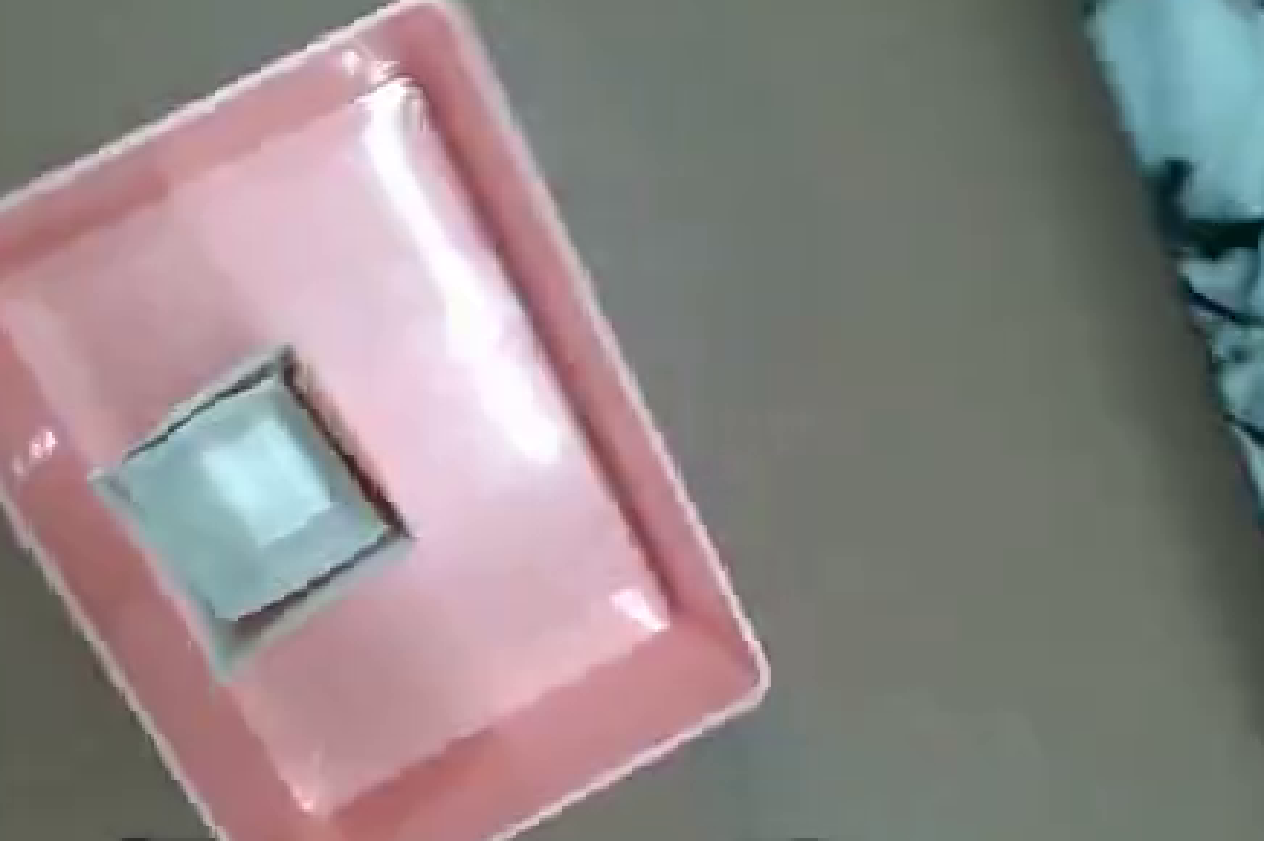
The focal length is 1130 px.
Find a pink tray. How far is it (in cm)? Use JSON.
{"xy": [343, 210], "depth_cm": 52.1}
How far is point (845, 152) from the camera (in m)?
0.56
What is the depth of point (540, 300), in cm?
52.2
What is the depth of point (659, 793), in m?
0.60
